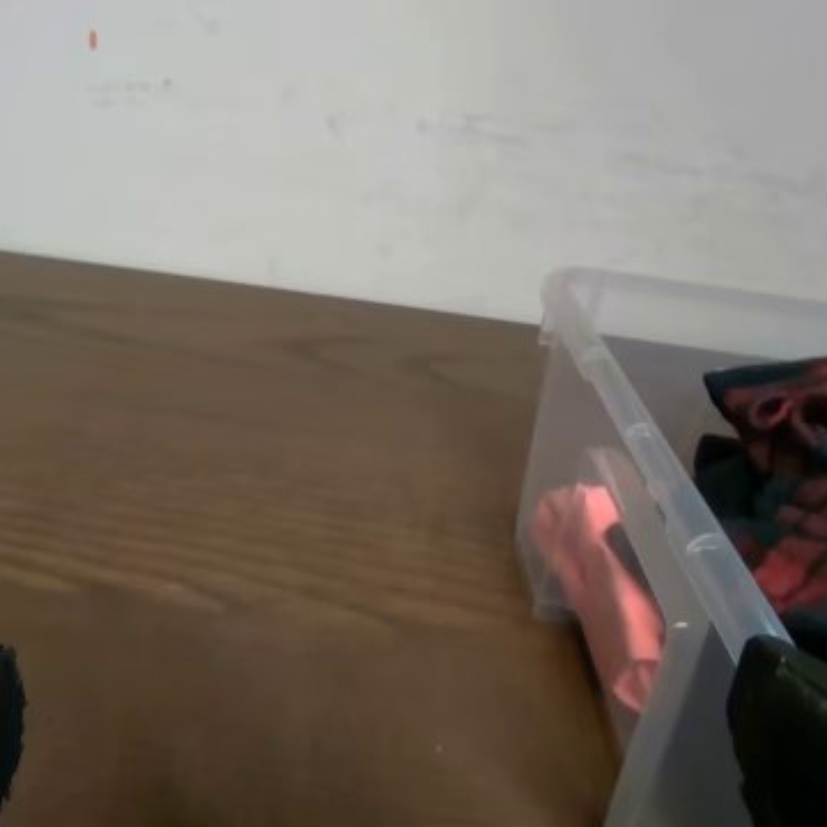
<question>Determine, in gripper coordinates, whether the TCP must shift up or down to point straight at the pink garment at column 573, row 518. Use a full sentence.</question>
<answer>For pointing at the pink garment at column 573, row 518, the required vertical shift in the gripper's frame is down.</answer>
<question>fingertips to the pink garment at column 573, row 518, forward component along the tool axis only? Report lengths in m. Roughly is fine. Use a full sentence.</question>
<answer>Depth-wise, along the approach, the pink garment at column 573, row 518 lies in front of the fingers by 0.18m.</answer>
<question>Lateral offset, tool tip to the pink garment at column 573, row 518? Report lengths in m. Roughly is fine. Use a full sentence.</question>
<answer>Measured sideways from the fingers, the position of the pink garment at column 573, row 518 is 0.09m right.</answer>
